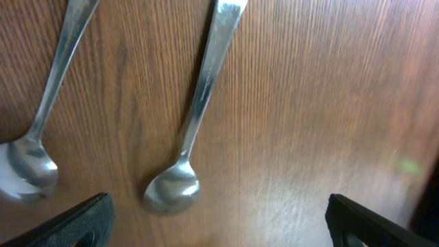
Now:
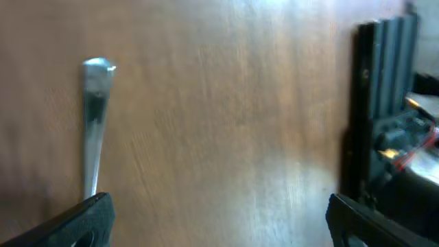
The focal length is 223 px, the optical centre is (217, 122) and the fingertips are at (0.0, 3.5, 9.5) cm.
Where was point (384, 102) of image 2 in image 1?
out of view
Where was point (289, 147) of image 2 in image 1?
[394, 129]
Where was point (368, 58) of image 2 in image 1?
out of view
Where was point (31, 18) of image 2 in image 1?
out of view
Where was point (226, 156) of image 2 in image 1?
[328, 127]
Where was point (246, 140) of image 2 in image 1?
[354, 112]
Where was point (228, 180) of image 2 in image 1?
[322, 155]
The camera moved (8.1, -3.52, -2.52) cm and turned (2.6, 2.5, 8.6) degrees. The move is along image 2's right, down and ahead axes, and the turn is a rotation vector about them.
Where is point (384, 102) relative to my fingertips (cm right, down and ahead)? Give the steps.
In image 1: out of view, so can't triangulate
Depth ≈ 24.1 cm
Right of the camera ≈ 18.3 cm
Down from the camera ≈ -2.2 cm
From the fingertips = (right, down, depth) − fingertips = (18.3, -2.2, 24.1) − (0.0, 3.5, 9.5) = (18.3, -5.7, 14.6) cm
Between the fingers? no
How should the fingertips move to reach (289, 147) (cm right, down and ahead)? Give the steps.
In image 1: (394, 129)
Lens distortion: small
Corrected for the turn = (394, 129) rotated by (-2.6, -2.5, -8.6) degrees = (378, 114)
Parallax in x = 378 − 289 = 89 px
Pixels from centre = 378 − 217 = 161 px
Depth = (focal length × move right − pixels from centre × move ahead) ÷ parallax = (223 × 8.1 − 161 × (-2.52)) ÷ 89 = (1806.3 − (-405.72)) ÷ 89 = 2212.02 ÷ 89 = 24.9 cm
Right of the camera = (x − centre x) × depth ÷ focal length = (289 − 217) × 24.9 ÷ 223 = 8.0 cm
Down from the camera = (y − centre y) × depth ÷ focal length = (147 − 122) × 24.9 ÷ 223 = 2.8 cm
From the fingertips = (right, down, depth) − fingertips = (8.0, 2.8, 24.9) − (0.0, 3.5, 9.5) = (8.0, -0.7, 15.4) cm
Between the fingers? no
